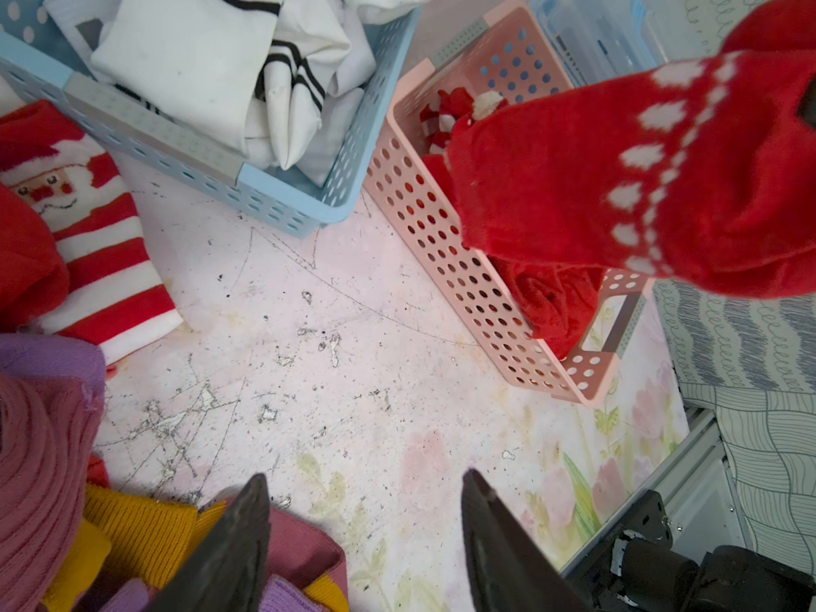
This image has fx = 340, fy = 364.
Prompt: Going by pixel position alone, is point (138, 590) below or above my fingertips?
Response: Point (138, 590) appears below the fingertips in the photo.

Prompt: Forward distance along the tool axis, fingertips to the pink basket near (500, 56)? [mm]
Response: About 351 mm.

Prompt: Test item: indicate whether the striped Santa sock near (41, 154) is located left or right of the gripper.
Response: Pretty sure it's left.

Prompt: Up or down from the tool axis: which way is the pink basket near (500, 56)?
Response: Move up.

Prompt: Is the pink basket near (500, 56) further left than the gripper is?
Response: No

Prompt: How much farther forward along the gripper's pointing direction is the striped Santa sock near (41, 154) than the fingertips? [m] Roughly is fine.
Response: Estimated 0.16 m.

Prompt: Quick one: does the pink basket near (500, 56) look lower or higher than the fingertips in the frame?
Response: The pink basket near (500, 56) is higher in the frame.

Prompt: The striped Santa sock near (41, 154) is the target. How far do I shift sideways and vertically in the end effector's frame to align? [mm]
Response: It's 197 mm left and 67 mm up.

